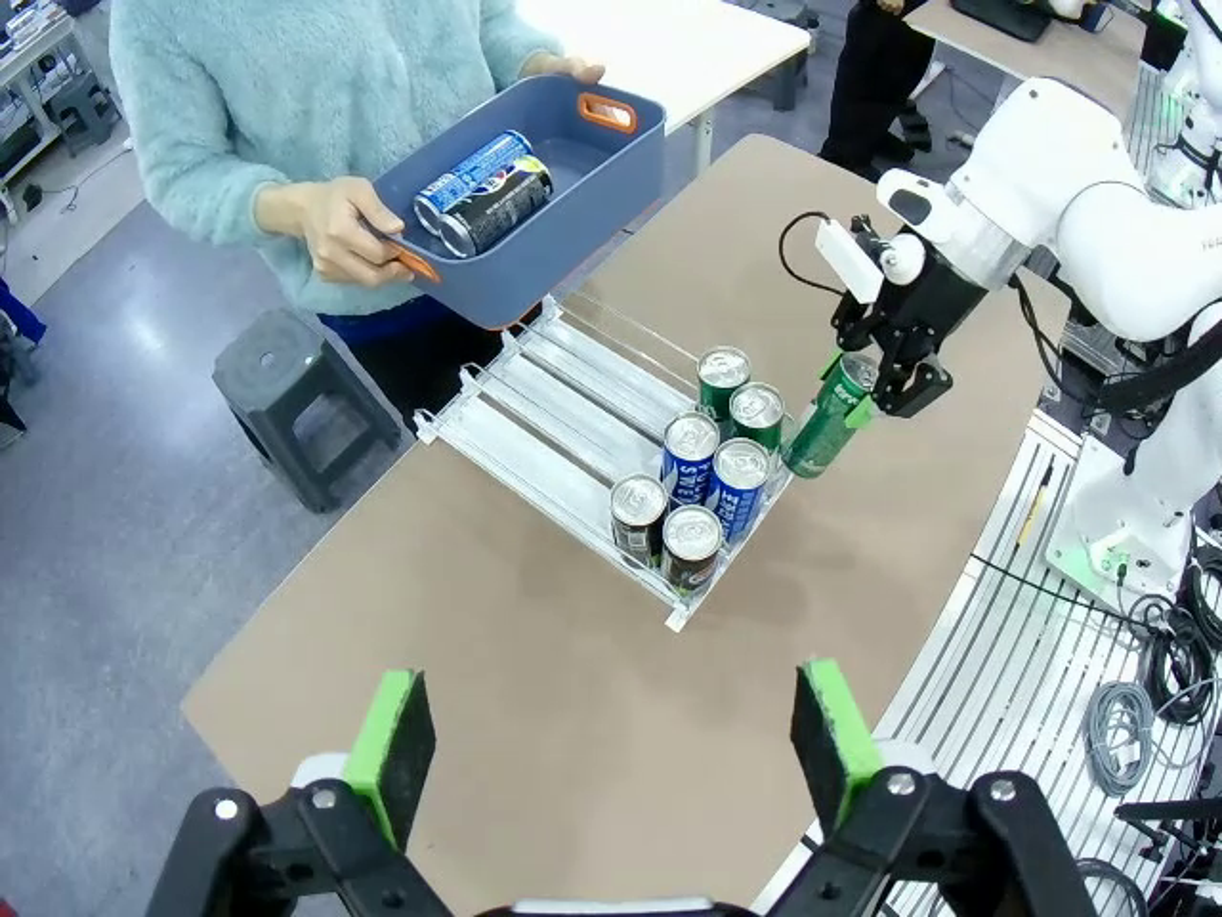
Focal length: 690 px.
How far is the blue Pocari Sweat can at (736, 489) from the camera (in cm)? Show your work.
Physical size ≈ 4.6 cm
Edge pixels: (711, 483), (761, 496)
Size in pixels = √((761 − 711)² + (496 − 483)²) = 52 px
Distance = focal length × physical size / size in pixels = 690 × 4.6 / 52 = 61.0 cm
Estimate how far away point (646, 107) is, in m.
0.675
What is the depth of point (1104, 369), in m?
1.694
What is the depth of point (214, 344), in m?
2.064
